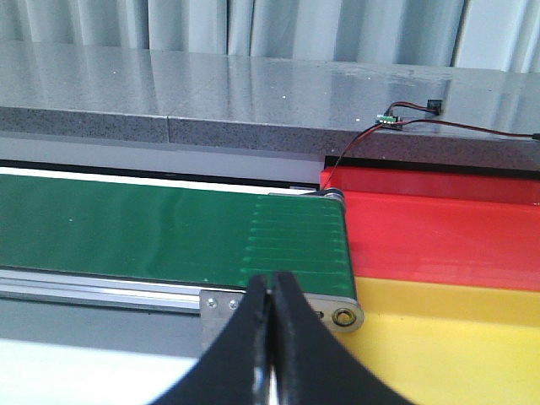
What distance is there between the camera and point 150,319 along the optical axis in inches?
13.90

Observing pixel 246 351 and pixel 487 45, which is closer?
pixel 246 351

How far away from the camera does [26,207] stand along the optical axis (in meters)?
0.381

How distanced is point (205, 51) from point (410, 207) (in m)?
0.802

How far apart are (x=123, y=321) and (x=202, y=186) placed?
27.7 cm

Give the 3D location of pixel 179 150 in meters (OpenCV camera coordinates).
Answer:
(-0.126, -0.061, 0.595)

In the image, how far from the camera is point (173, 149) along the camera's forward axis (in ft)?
1.954

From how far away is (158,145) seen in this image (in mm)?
593

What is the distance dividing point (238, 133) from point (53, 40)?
0.936 m

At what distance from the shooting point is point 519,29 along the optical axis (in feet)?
3.333

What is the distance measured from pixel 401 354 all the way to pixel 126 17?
1120 millimetres

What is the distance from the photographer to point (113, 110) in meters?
0.582

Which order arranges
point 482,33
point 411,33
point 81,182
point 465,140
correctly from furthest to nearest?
point 411,33, point 482,33, point 465,140, point 81,182

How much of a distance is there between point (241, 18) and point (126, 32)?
327mm

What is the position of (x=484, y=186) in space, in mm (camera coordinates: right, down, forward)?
(293, -8, 563)

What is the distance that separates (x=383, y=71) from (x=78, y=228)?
813 millimetres

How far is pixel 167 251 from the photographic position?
1.074 feet

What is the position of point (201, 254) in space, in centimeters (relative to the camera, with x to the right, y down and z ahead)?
(-5.2, 4.8, 32.6)

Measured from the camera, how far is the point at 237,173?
608 mm

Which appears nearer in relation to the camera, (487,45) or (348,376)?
(348,376)

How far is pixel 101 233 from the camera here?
34.8 cm

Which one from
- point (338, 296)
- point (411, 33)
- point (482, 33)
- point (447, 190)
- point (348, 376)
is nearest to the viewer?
point (348, 376)

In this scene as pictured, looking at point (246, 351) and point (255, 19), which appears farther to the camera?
point (255, 19)
